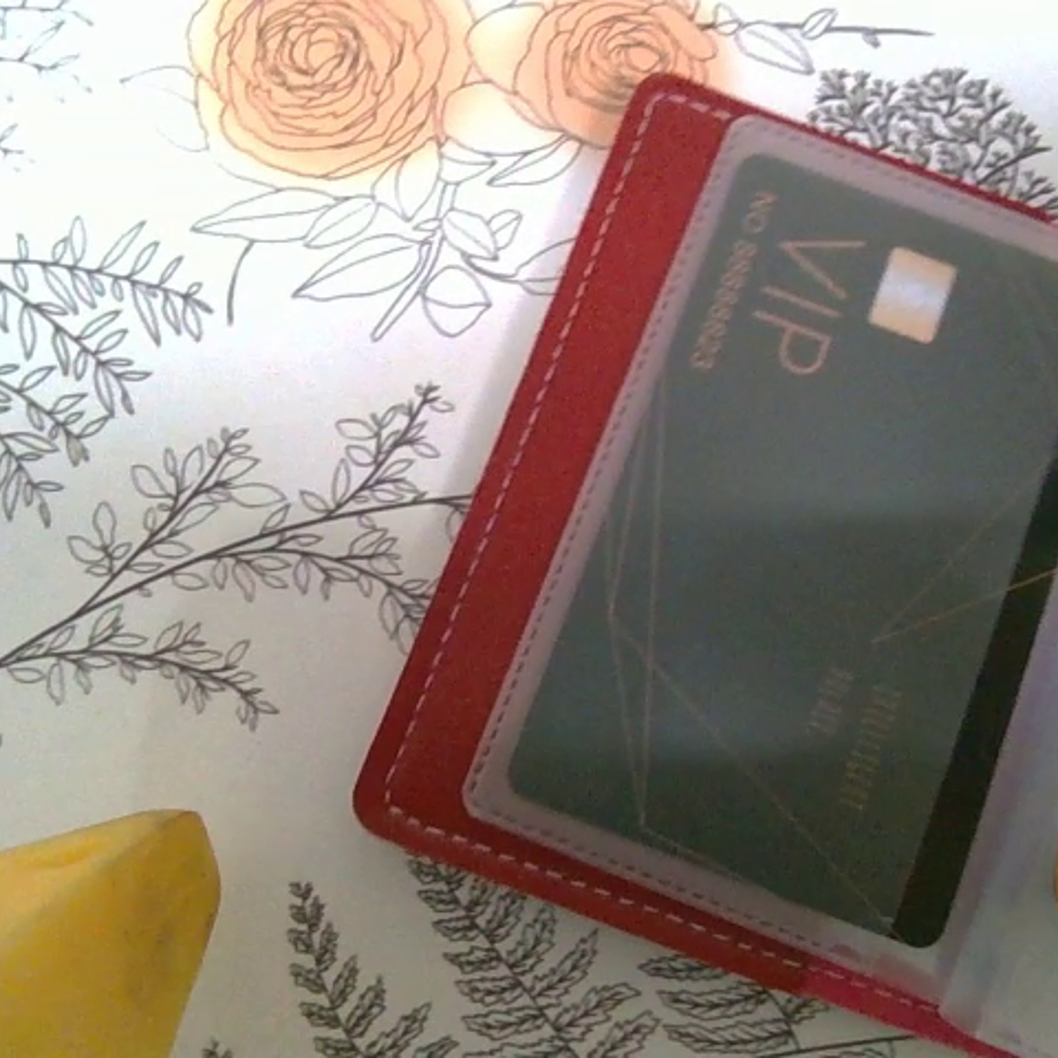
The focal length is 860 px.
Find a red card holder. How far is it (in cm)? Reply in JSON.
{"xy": [675, 126], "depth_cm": 11.3}
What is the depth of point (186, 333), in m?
0.115
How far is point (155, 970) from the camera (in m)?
0.084
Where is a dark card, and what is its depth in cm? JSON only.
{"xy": [774, 699], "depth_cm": 10.2}
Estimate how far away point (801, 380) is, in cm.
10.7
